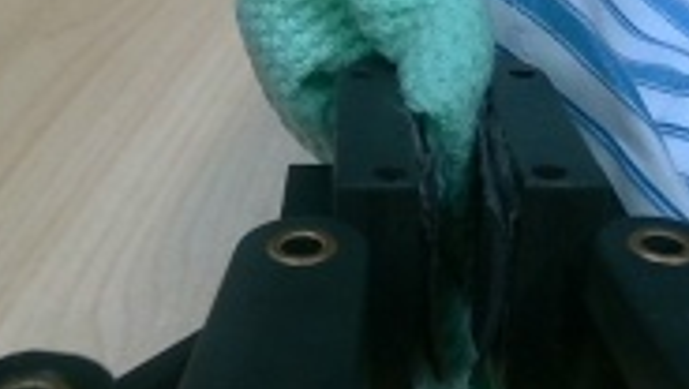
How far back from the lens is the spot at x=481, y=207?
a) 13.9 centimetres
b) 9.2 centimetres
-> b
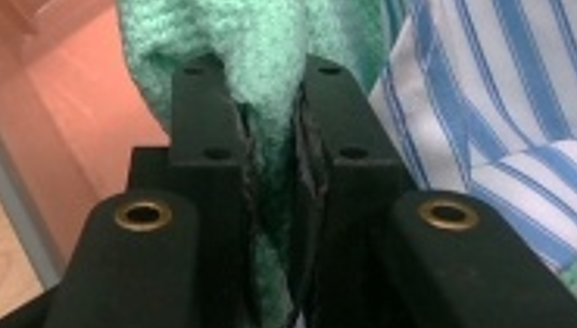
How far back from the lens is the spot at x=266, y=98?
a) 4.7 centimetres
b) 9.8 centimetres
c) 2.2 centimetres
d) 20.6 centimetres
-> b
